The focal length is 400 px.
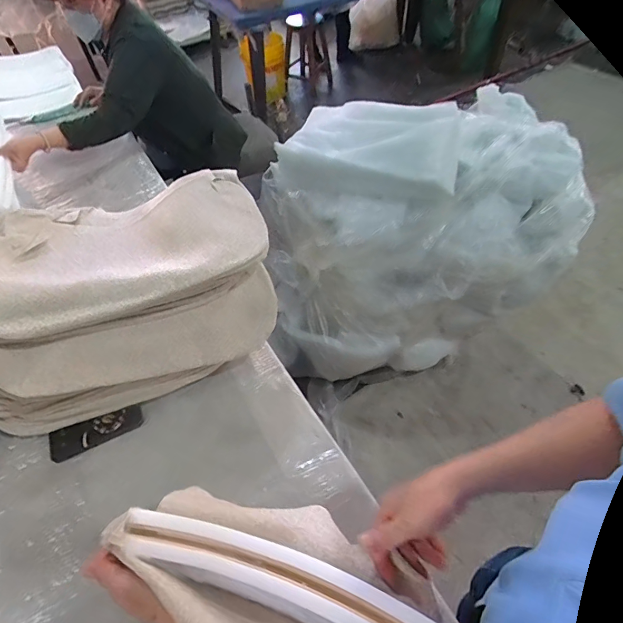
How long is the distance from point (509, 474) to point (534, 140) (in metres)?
1.126

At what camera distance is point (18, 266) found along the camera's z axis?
0.630 m

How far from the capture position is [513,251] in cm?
122.1

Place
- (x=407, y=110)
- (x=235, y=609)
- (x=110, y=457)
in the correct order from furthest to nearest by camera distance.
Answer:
1. (x=407, y=110)
2. (x=110, y=457)
3. (x=235, y=609)

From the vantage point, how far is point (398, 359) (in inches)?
57.00

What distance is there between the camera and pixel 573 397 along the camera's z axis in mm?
1487

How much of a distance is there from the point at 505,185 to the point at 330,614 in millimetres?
1175

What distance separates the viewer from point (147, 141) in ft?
4.994

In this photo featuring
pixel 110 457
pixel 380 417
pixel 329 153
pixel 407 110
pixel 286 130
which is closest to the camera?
pixel 110 457

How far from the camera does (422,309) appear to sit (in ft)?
4.252

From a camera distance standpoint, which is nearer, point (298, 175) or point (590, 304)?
point (298, 175)

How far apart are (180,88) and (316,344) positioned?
1.047m

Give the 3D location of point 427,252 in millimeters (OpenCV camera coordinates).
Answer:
(367, -187, 1258)

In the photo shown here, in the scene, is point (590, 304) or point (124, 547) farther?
point (590, 304)

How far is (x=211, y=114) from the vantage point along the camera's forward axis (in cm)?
152.6

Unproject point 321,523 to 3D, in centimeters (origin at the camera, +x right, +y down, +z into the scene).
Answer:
(1.3, 26.9, 50.7)

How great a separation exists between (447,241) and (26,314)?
1.088 meters

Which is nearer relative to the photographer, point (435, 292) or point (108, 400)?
point (108, 400)

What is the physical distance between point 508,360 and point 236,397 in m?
1.172

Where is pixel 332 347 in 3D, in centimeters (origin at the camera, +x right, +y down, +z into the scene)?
(7.4, 12.8, 141.9)

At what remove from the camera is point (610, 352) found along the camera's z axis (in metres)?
1.557

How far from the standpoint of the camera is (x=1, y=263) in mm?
619

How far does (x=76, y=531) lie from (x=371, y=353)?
0.966 m
